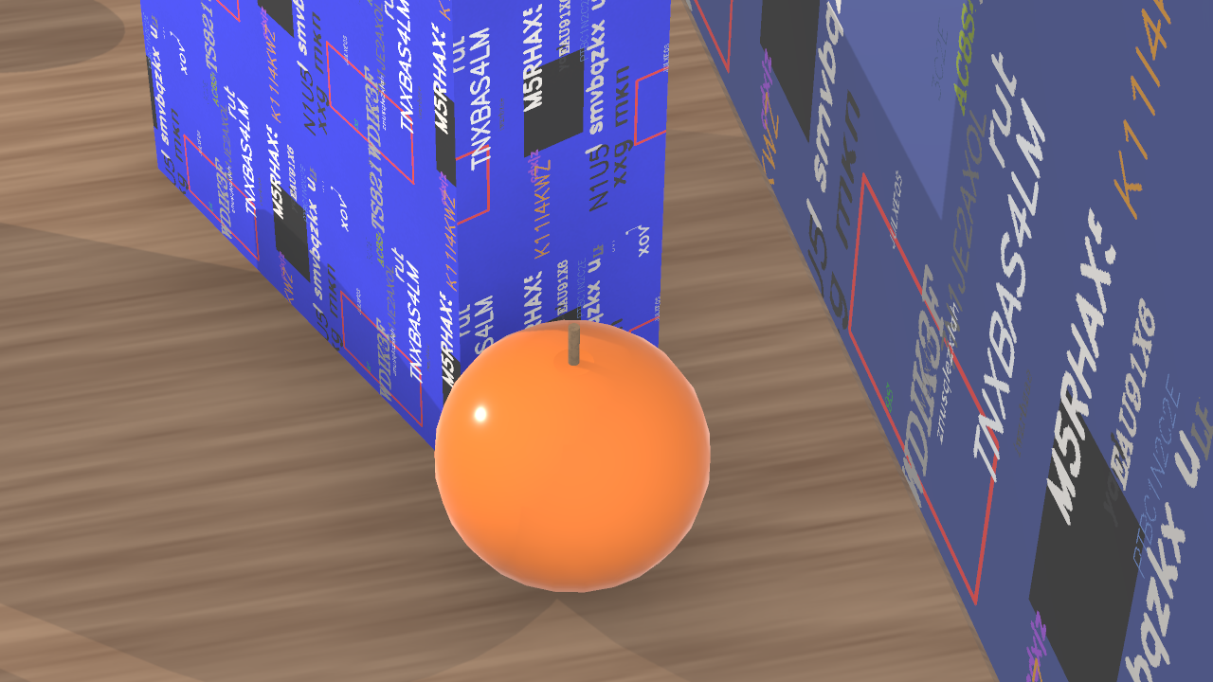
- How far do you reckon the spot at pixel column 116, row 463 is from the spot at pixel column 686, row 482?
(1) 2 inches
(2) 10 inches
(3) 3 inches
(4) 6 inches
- 4
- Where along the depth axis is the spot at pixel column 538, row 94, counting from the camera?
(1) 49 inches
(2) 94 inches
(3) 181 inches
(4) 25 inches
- 4
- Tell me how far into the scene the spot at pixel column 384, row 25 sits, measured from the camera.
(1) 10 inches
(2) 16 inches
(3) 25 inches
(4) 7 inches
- 3
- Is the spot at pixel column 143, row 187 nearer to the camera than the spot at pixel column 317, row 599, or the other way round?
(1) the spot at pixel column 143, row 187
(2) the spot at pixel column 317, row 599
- 2
